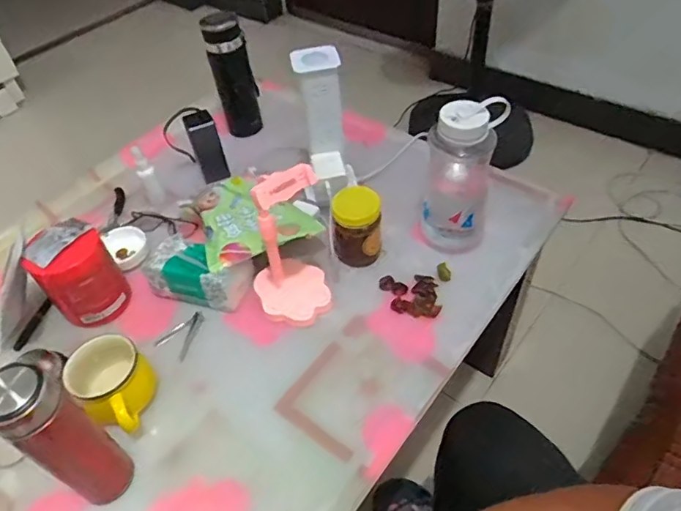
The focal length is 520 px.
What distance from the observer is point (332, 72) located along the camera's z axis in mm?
759

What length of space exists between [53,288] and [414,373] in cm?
51.8

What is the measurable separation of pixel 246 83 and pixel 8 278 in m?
0.586

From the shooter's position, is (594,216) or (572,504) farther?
(594,216)

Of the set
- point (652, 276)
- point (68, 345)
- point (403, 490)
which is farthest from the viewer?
point (652, 276)

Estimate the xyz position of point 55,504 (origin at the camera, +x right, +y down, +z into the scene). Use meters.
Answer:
(-0.342, 0.298, 0.622)

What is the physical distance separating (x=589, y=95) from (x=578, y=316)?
131.4 cm

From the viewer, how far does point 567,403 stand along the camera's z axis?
164.5 centimetres

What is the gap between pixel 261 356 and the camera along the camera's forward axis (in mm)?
732

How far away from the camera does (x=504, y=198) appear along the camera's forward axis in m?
0.908

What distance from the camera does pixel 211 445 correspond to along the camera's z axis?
0.654 metres

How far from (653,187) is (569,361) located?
950 mm

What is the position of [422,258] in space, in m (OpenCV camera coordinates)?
(0.137, 0.006, 0.870)

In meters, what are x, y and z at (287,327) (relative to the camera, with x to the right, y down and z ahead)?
(-0.080, 0.108, 0.777)

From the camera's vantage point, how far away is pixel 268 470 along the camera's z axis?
2.083ft

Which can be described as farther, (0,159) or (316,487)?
(0,159)

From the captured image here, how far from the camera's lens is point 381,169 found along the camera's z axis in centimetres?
107.2

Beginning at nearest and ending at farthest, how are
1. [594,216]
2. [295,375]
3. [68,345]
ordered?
[295,375], [68,345], [594,216]

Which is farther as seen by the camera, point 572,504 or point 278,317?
point 278,317

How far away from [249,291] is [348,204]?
0.666 ft

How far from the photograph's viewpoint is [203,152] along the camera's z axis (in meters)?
0.960

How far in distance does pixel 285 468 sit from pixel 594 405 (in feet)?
4.305

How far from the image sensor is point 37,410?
0.471m
